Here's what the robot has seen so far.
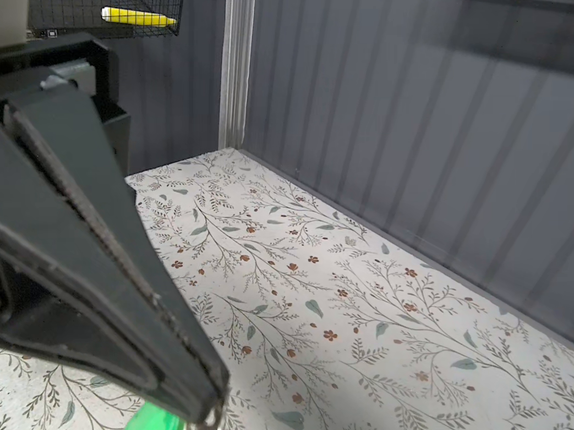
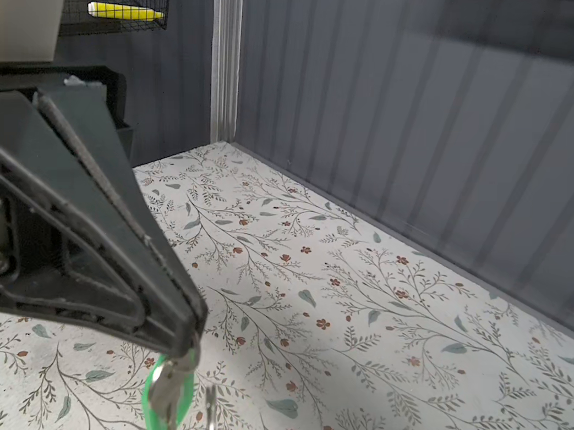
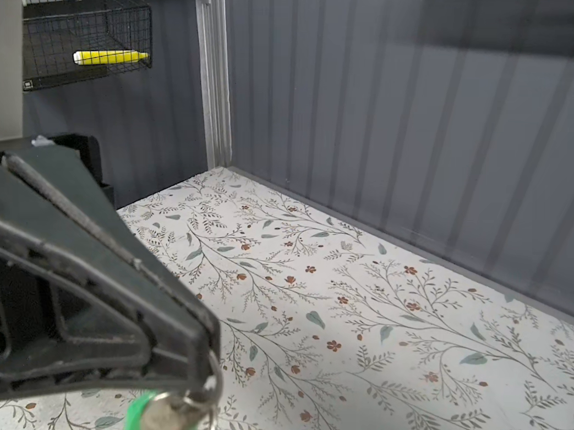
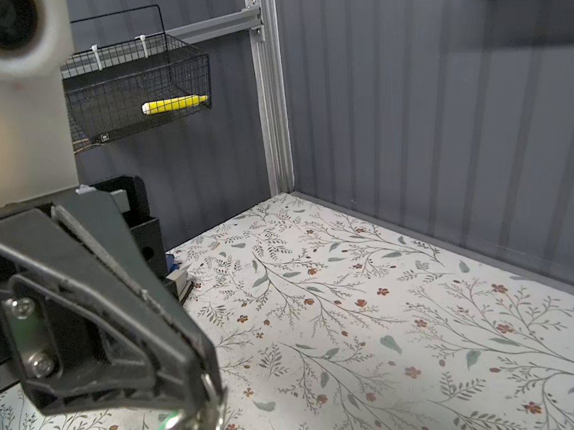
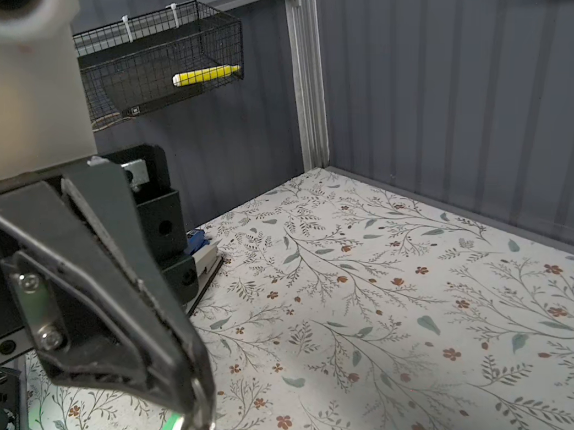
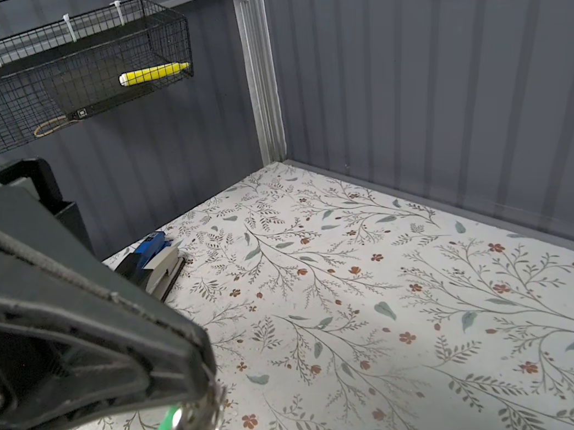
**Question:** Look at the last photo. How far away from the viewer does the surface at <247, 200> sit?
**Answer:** Estimated at 0.785 m.

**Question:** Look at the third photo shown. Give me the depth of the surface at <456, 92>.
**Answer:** 0.570 m from the camera.

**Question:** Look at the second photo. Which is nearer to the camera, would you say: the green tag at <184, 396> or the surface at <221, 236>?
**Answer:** The green tag at <184, 396> is the nearer one.

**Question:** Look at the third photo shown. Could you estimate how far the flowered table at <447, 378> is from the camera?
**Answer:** The flowered table at <447, 378> sits about 0.447 m away.

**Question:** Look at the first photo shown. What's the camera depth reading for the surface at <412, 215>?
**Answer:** The depth is 0.691 m.

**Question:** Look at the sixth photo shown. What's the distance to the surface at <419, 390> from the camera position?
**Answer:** Approximately 0.398 m.

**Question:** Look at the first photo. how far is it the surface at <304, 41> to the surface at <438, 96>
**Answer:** It comes to 0.274 m.

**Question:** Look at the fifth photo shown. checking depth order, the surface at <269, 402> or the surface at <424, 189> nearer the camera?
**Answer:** The nearer one is the surface at <269, 402>.

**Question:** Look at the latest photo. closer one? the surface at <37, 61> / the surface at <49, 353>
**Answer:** It's the surface at <49, 353>.

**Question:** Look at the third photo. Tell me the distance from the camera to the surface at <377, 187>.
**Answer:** Estimated at 0.703 m.

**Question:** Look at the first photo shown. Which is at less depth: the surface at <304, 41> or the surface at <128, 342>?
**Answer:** I'd say the surface at <128, 342>.

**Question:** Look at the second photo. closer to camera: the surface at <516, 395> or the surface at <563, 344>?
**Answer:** The surface at <516, 395>, I think.

